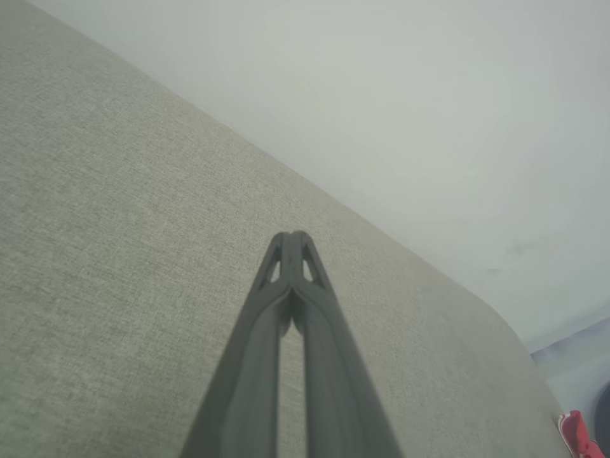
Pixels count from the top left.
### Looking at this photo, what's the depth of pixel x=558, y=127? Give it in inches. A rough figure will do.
approx. 23 inches

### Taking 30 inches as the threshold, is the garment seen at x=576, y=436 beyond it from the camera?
no

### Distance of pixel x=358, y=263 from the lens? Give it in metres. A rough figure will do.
approx. 0.36 metres

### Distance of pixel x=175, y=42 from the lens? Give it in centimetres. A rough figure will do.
approx. 48 centimetres

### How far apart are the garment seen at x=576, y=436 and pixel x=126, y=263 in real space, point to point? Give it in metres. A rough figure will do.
approx. 0.62 metres

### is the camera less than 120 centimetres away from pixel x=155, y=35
yes

